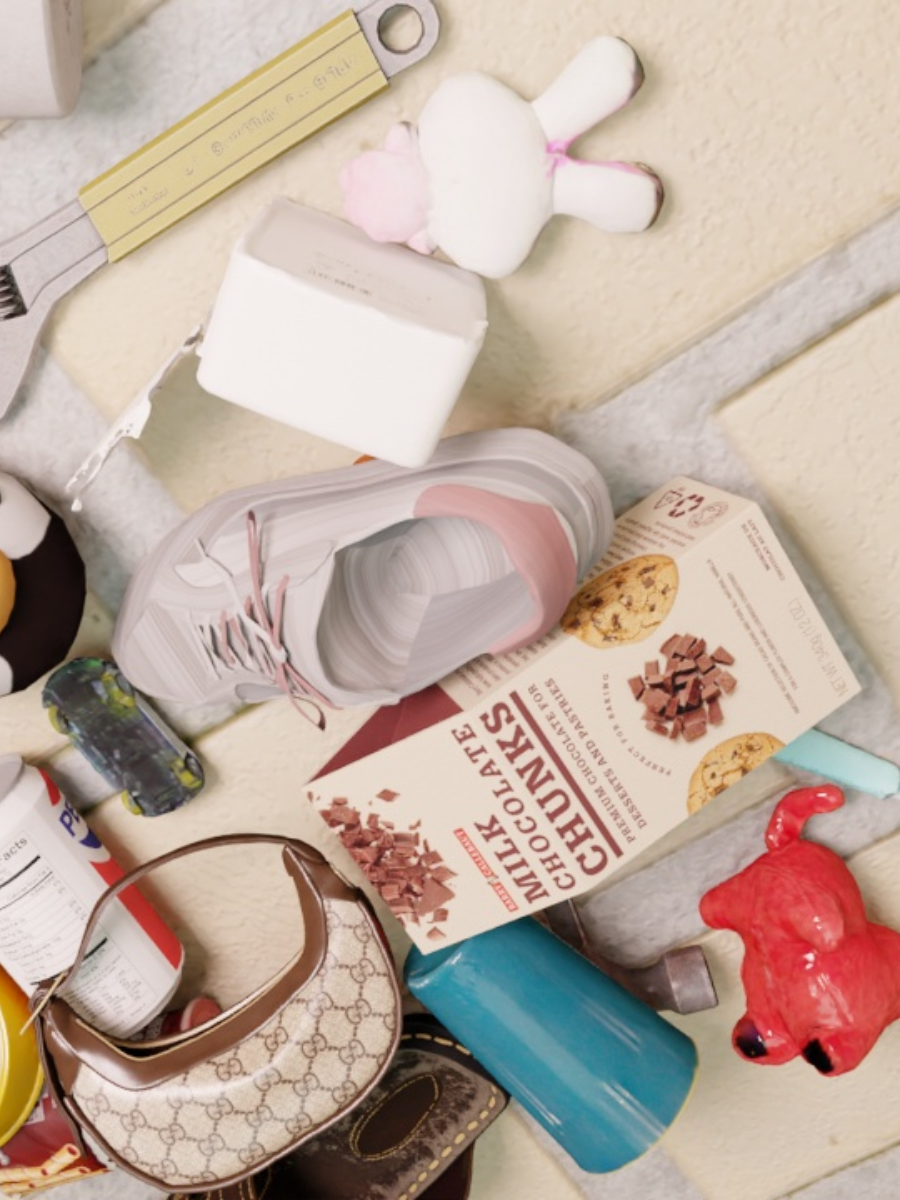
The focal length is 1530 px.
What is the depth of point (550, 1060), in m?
0.648
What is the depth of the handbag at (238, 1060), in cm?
68.4
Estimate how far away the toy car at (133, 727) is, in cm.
70.1
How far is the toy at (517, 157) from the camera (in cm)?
58.2
